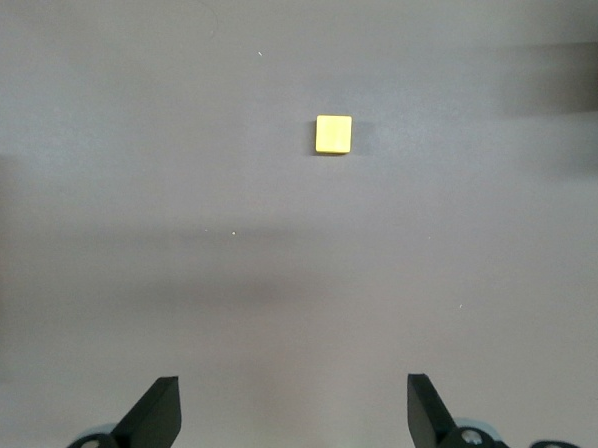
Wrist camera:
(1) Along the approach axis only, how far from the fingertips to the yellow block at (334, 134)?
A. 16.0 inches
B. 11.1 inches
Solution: A
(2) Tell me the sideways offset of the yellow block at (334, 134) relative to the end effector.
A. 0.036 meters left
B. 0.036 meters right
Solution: B
